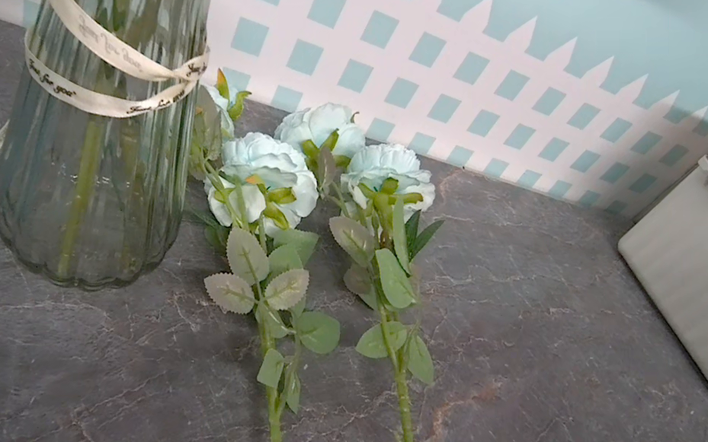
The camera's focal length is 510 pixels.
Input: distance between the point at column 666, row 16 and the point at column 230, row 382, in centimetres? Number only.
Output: 59
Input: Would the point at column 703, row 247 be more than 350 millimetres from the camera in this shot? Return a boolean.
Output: True
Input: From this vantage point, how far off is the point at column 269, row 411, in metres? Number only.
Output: 0.26
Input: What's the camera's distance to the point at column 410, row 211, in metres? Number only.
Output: 0.41
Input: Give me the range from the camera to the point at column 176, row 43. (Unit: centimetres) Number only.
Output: 20
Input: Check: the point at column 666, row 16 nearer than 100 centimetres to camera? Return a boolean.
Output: True
